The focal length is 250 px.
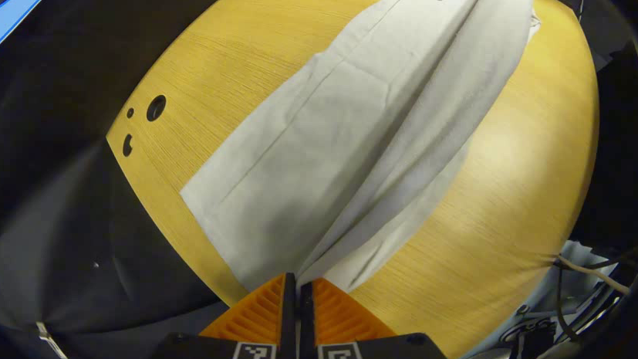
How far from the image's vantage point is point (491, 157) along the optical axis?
8.16 inches

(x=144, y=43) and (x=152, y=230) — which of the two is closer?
(x=144, y=43)

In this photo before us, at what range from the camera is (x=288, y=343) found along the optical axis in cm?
6.7

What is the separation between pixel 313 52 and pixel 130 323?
0.64 metres

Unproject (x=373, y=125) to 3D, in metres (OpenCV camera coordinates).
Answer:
(0.055, -0.060, 0.236)

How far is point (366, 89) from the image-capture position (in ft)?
0.80

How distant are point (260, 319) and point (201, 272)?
0.22 meters

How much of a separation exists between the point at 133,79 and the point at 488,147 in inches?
23.38

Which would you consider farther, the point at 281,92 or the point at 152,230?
the point at 152,230

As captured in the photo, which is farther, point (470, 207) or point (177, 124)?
point (177, 124)

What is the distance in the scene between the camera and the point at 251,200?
256 mm

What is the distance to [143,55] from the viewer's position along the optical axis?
1.087ft

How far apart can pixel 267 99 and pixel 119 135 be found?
13.20 inches

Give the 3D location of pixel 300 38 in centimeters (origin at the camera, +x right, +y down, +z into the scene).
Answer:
(-2.3, -22.4, 29.3)

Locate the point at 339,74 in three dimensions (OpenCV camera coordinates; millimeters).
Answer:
(25, -135, 257)

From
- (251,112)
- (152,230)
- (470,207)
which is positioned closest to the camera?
(470,207)

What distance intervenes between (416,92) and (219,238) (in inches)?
11.03

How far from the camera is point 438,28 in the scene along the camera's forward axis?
0.23 meters

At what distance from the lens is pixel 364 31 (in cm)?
25.9

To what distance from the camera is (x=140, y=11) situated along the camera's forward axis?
0.793 ft

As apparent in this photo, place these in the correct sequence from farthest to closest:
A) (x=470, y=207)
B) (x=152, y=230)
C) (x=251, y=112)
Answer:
(x=152, y=230) → (x=251, y=112) → (x=470, y=207)

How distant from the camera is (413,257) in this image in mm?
209

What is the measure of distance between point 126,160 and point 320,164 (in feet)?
1.14
